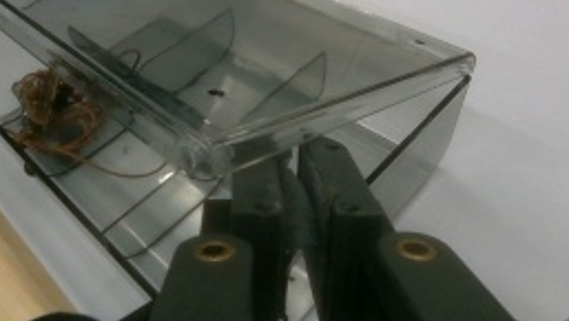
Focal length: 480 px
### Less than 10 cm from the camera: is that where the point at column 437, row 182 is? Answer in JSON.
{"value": false}

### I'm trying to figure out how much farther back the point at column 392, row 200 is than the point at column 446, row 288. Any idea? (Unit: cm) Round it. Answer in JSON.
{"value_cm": 10}

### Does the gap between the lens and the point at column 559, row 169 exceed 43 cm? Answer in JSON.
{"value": false}

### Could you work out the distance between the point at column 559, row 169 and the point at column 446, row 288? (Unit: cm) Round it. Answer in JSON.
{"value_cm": 16}

